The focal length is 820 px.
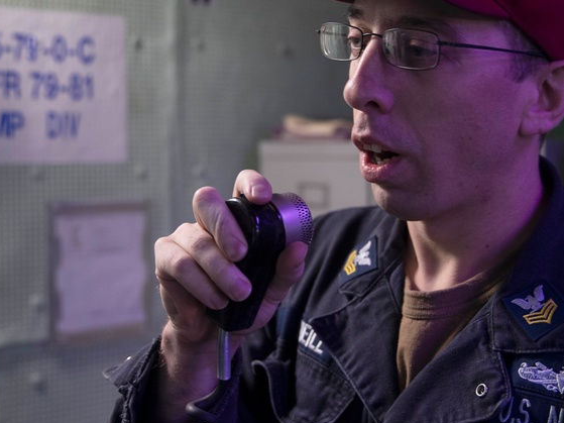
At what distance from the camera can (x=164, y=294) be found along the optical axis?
1300 mm

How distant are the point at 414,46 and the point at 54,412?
232 centimetres

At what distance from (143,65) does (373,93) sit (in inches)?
82.7

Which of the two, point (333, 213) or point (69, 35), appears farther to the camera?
point (69, 35)

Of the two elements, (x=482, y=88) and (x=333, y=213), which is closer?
(x=482, y=88)

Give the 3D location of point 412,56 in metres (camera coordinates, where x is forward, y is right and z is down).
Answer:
(1.37, 0.22, -0.26)

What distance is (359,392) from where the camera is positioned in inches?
55.4

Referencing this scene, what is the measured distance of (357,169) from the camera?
307 cm

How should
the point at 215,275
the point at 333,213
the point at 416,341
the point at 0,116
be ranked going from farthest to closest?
1. the point at 0,116
2. the point at 333,213
3. the point at 416,341
4. the point at 215,275

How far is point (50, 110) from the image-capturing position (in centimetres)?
311

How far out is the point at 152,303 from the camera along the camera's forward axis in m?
3.35

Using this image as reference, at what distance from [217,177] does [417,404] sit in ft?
7.65

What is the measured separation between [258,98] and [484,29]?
2.32 meters

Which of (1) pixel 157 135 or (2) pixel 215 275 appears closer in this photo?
(2) pixel 215 275

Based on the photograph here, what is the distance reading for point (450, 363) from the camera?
4.28ft

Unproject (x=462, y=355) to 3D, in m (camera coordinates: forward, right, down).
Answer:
(1.30, 0.29, 0.23)

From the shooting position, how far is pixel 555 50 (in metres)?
1.41

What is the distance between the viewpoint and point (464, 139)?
139 cm

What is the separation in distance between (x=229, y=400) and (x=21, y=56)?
206 cm

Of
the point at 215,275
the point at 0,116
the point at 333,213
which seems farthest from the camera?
the point at 0,116

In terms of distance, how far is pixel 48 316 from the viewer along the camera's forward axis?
3115mm

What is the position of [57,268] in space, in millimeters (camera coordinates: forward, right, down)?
(3128, -856, 215)

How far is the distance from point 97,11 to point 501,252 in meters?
2.23
